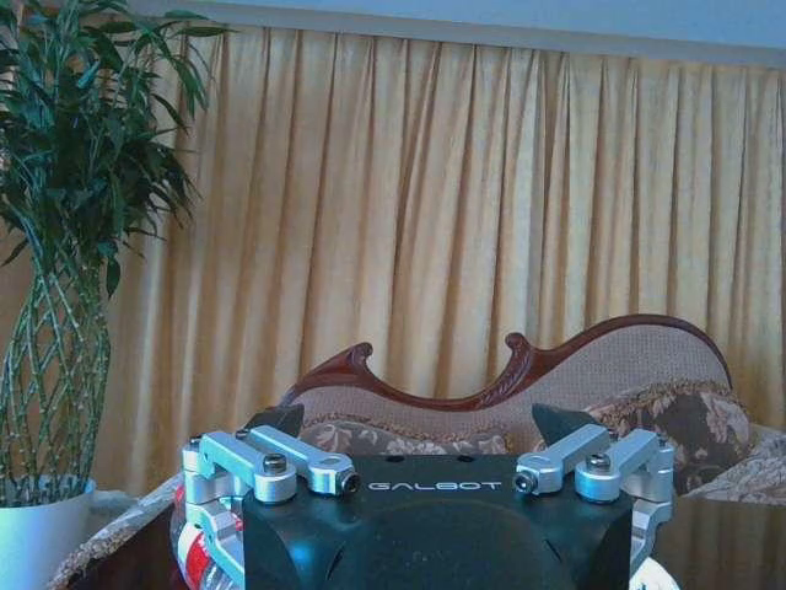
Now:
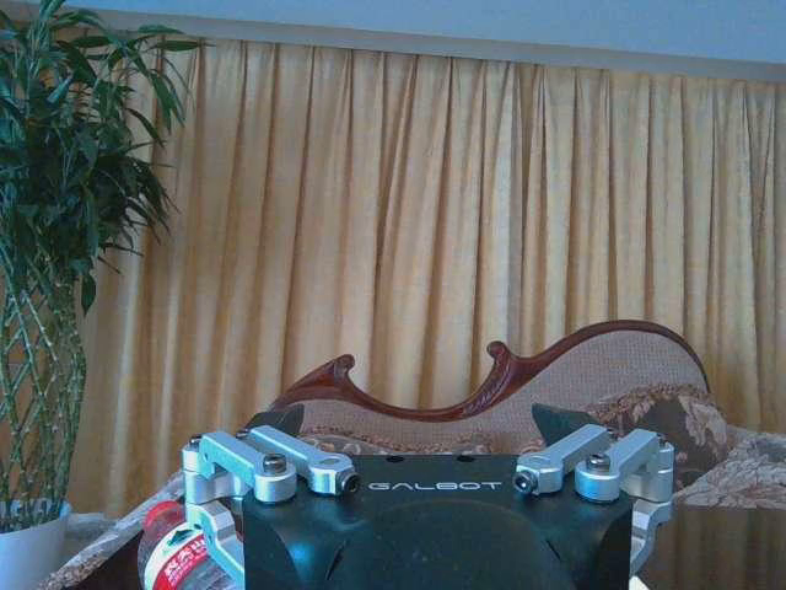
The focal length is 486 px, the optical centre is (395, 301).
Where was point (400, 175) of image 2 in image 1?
[421, 163]
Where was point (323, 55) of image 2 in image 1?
[346, 42]
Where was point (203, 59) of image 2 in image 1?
[226, 45]
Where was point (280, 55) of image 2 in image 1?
[303, 42]
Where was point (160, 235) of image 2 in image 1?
[182, 220]
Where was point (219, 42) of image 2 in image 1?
[242, 28]
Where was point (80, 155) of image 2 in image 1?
[107, 140]
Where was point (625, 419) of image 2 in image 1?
[645, 414]
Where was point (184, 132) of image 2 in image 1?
[207, 118]
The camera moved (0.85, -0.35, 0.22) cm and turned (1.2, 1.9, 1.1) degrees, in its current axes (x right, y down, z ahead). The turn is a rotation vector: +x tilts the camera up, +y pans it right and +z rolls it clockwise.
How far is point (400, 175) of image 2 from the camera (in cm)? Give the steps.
Same point in image 1: (421, 163)
Lens distortion: small
With the camera's turn undone = (421, 163) rotated by (-1.2, -1.9, -1.1) degrees = (402, 174)
Disparity in x = 402 - 400 = 2 px, too small to triangulate
Depth ~ 235.7 cm
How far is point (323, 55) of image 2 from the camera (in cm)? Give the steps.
Same point in image 1: (346, 42)
Lens distortion: small
With the camera's turn undone = (346, 42) rotated by (-1.2, -1.9, -1.1) degrees = (325, 55)
Disparity in x = 325 - 323 = 2 px, too small to triangulate
Depth ~ 236.2 cm
